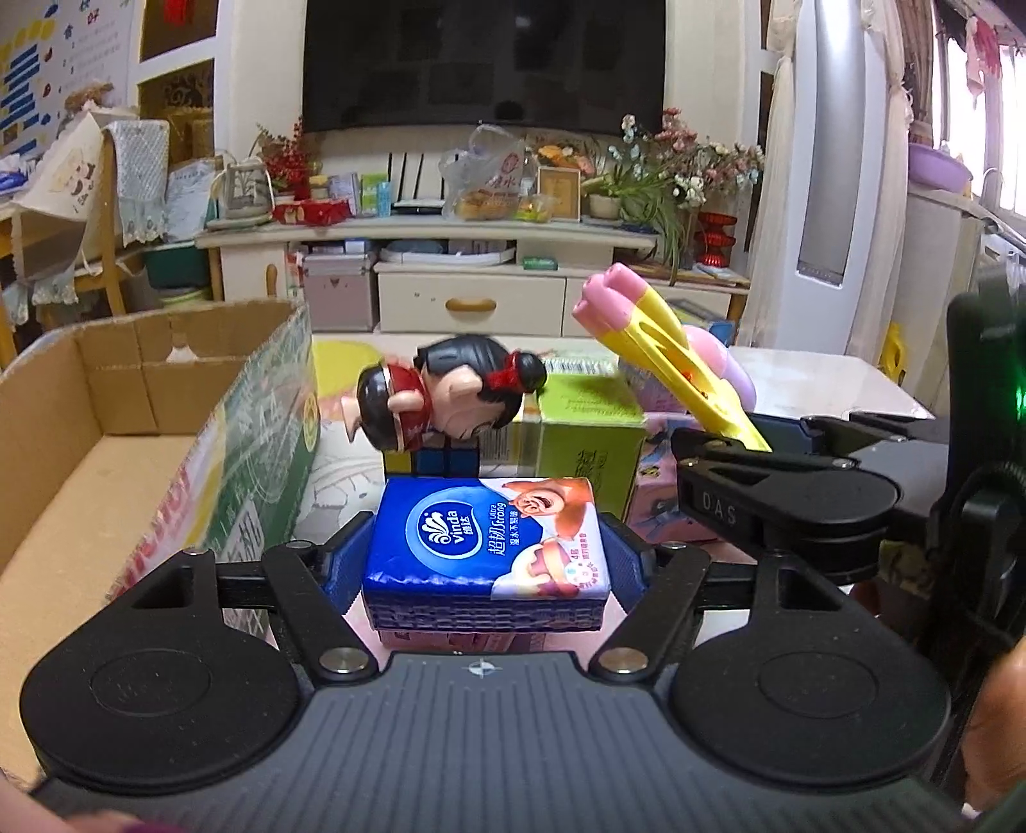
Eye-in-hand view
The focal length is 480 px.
What's the overall length of the doll figurine @ (465,386), in millimeters? Reply in plain English.
=> End to end, the doll figurine @ (465,386) spans about 88 mm.
is the doll figurine @ (465,386) thinner than 80 mm across
Reply YES or NO.
=> YES
How far does the camera sit from the doll figurine @ (465,386), in millimeters? Reply in plain English.
=> From where the picture was taken, the doll figurine @ (465,386) is about 200 mm away.
